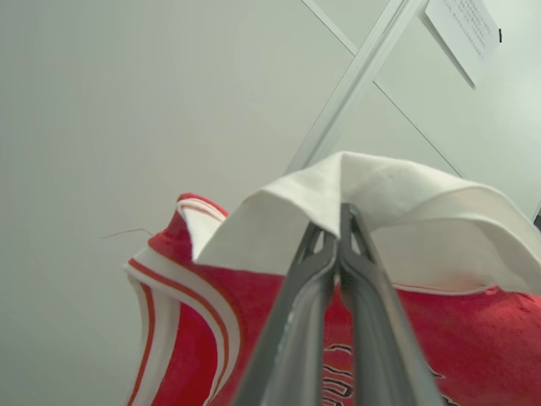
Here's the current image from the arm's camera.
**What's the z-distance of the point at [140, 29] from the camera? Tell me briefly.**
55 cm from the camera.

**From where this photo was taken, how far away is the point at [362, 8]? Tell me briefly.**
Looks like 69 cm.

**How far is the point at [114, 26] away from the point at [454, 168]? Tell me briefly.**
I'd say 86 cm.

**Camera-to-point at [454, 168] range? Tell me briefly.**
The depth is 85 cm.

